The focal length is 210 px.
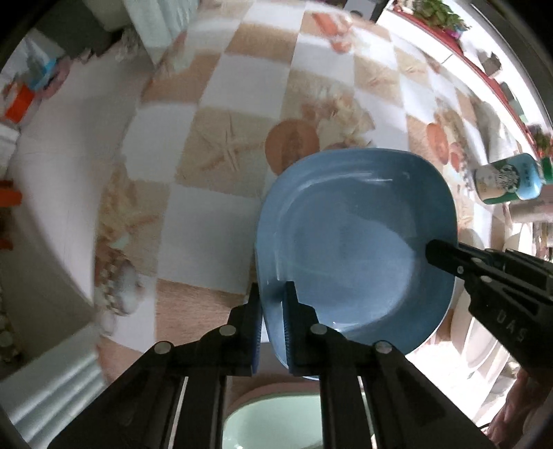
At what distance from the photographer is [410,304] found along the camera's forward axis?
0.440 ft

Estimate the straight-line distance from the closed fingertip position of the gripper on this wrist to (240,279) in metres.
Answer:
0.024

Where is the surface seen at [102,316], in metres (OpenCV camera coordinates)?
(-0.140, 0.067, 0.124)

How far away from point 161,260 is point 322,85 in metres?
0.194

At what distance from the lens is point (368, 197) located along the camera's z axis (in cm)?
13.4

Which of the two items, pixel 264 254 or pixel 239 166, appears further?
pixel 239 166

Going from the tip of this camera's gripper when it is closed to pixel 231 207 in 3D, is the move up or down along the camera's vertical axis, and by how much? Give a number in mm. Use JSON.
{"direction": "up", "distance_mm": 54}

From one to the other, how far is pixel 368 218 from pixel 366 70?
164 millimetres

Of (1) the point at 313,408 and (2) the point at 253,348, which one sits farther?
(1) the point at 313,408

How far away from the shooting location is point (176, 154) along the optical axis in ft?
0.437

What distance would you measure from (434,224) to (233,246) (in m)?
0.148

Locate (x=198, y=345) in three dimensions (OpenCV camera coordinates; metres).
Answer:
(-0.027, 0.040, 0.067)

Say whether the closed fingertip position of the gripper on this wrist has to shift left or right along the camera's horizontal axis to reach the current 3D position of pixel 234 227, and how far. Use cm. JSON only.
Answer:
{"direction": "left", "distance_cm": 2.4}

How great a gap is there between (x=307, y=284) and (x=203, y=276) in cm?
7.0

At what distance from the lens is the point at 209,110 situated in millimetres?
136

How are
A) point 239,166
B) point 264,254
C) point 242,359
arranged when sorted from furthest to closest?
point 239,166
point 264,254
point 242,359

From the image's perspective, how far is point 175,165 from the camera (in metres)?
0.133

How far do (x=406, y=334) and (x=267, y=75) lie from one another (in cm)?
23.6

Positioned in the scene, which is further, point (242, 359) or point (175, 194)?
point (175, 194)

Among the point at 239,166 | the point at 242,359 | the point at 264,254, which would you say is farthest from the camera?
the point at 239,166

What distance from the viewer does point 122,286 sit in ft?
0.416

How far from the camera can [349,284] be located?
13.9cm

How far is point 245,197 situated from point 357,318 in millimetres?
119

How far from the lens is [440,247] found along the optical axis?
4.52 inches

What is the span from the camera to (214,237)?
0.138 meters

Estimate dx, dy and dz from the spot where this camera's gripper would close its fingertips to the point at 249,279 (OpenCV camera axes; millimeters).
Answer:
(-14, -5, 11)

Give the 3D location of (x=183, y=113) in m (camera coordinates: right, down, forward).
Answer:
(-0.068, -0.094, 0.133)
